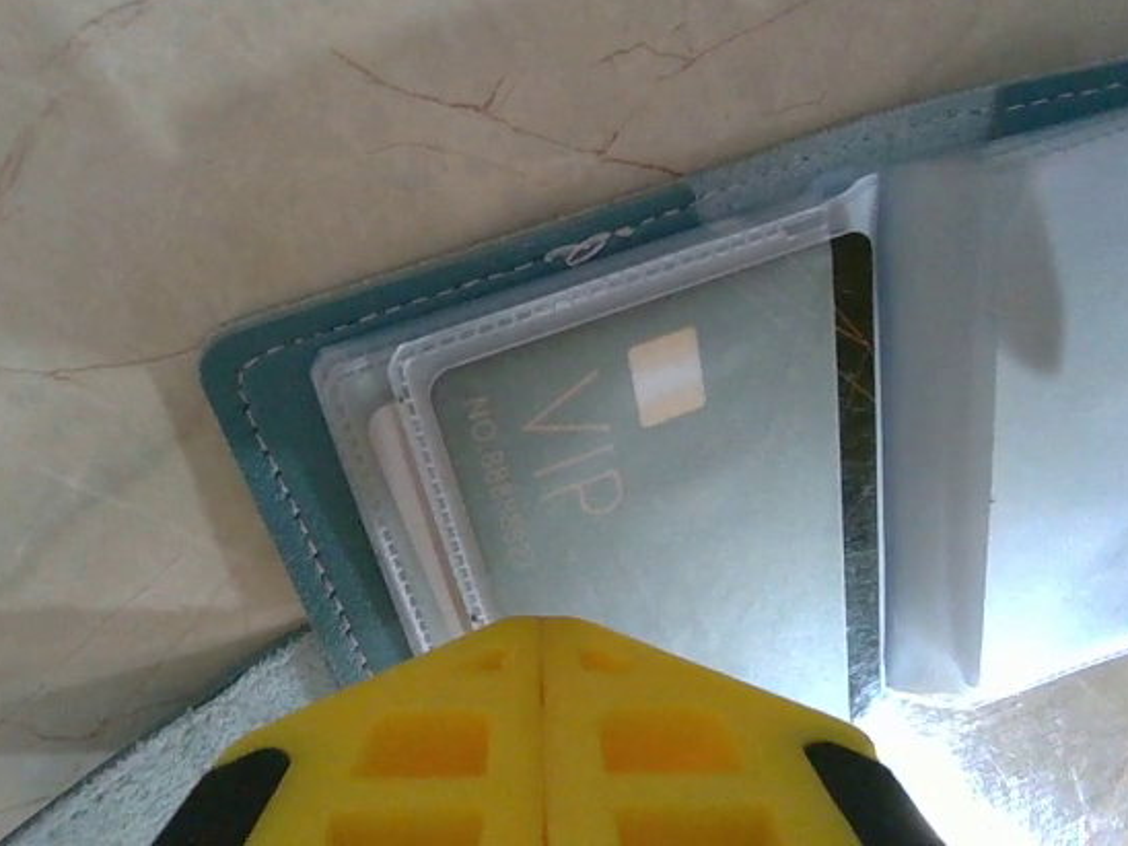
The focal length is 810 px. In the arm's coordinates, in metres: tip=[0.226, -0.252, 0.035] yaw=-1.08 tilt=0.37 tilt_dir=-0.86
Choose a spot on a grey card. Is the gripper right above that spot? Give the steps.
Grey card: pixel (672, 476)
Going straight down, the gripper lands at: (520, 619)
Gap right in the picture ≈ 0.019 m
Gap up in the picture ≈ 0.017 m
Picture right, in the arm's axes = (cos(yaw), sin(yaw)) = (cos(-1.08), sin(-1.08)) = (0.471, -0.882)
Picture up, in the arm's axes = (-sin(yaw), cos(yaw)) = (0.882, 0.471)
Move = gap right × picture right + gap up × picture up = 0.019 × (0.471, -0.882) + 0.017 × (0.882, 0.471) = (0.024, -0.009) m
Goal = tip + move = (0.226, -0.252) + (0.024, -0.009) = (0.250, -0.261) m
Length of the move = √(0.024² + (-0.009)²) = 0.026 m
Lined up (within 0.02 m)? 0.026 ≥ 0.02, so no
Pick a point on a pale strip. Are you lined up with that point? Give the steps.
Pale strip: pixel (408, 513)
Going straight down, the gripper lands at: (520, 619)
Gap right in the picture ≈ -0.012 m
Gap up in the picture ≈ 0.018 m
Picture right, in the arm's axes = (cos(yaw), sin(yaw)) = (cos(-1.08), sin(-1.08)) = (0.471, -0.882)
Picture up, in the arm's axes = (-sin(yaw), cos(yaw)) = (0.882, 0.471)
Move = gap right × picture right + gap up × picture up = -0.012 × (0.471, -0.882) + 0.018 × (0.882, 0.471) = (0.010, 0.019) m
Goal = tip + move = (0.226, -0.252) + (0.010, 0.019) = (0.236, -0.233) m
Length of the move = √(0.010² + 0.019²) = 0.021 m
Lined up (within 0.02 m)? 0.021 ≥ 0.02, so no
